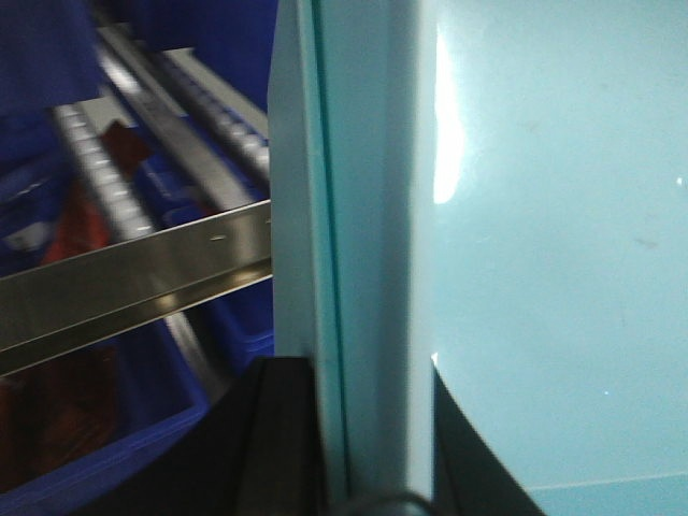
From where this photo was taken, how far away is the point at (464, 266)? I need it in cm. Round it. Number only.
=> 15
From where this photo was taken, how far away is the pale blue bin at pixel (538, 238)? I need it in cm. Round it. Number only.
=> 16
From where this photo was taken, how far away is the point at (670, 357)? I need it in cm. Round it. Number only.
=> 18
